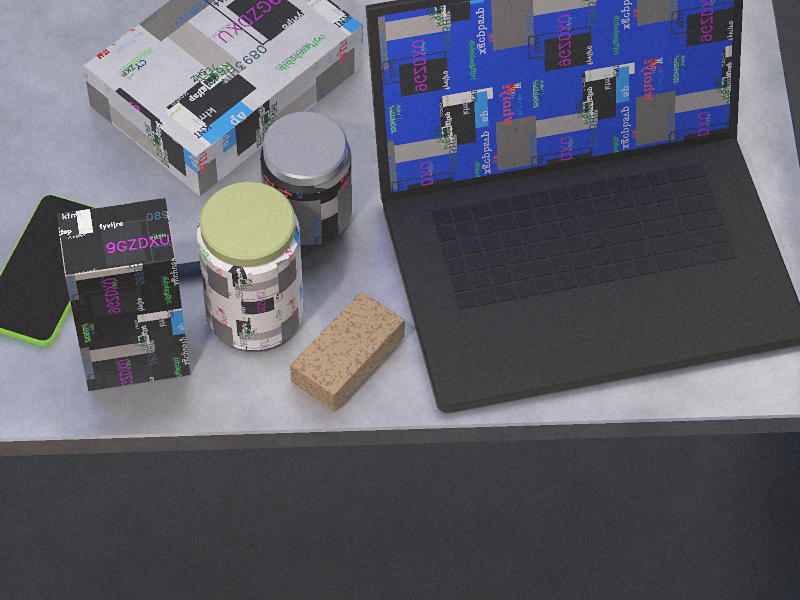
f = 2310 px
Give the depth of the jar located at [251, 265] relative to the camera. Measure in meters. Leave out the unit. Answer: 1.97
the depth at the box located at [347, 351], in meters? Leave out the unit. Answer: 2.05
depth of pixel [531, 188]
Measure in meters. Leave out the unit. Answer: 2.17
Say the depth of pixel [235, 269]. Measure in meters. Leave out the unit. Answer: 1.97
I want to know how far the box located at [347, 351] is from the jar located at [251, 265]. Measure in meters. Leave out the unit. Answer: 0.14
